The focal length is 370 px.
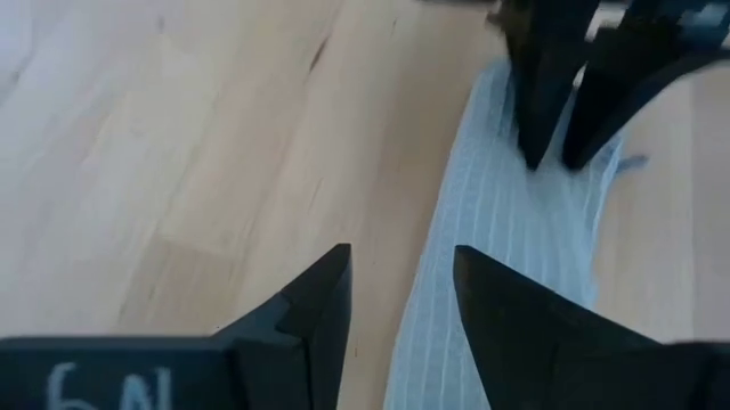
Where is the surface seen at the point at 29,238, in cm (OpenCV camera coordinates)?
(-15.3, 1.6, 16.7)

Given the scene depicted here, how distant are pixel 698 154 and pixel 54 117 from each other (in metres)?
0.369

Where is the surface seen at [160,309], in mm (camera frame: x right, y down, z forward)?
(-92, 47, 166)

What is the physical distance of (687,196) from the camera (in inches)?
8.70

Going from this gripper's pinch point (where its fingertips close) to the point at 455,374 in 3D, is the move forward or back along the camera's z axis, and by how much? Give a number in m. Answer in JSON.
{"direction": "forward", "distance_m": 0.065}

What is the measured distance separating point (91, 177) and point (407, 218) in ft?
0.515

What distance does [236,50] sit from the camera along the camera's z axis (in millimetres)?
207

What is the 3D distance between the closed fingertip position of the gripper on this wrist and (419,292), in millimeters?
80

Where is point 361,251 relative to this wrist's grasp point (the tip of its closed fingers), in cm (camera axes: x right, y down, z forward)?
(-1.2, 0.5, 7.6)

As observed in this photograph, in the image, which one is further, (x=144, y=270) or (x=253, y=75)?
(x=253, y=75)

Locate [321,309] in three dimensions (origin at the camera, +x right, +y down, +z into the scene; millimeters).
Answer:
(-8, 19, 68)

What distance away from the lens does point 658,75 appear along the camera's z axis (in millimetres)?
164

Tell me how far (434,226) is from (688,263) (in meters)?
0.151

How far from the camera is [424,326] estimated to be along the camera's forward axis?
0.178 meters

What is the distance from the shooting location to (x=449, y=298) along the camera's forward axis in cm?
18.2

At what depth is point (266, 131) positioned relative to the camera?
196 mm

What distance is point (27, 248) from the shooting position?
16.6 centimetres

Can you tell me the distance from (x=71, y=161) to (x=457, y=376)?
213 millimetres

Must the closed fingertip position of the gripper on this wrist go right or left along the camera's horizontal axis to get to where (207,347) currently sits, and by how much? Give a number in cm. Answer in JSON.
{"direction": "left", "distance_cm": 2.6}

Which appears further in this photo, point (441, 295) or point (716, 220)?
point (716, 220)

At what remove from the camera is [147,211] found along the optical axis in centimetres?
17.7

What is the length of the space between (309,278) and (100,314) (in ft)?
0.449

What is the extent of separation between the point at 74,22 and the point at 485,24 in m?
0.239

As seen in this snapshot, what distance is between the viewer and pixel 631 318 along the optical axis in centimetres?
19.5

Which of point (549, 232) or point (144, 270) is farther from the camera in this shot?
point (549, 232)
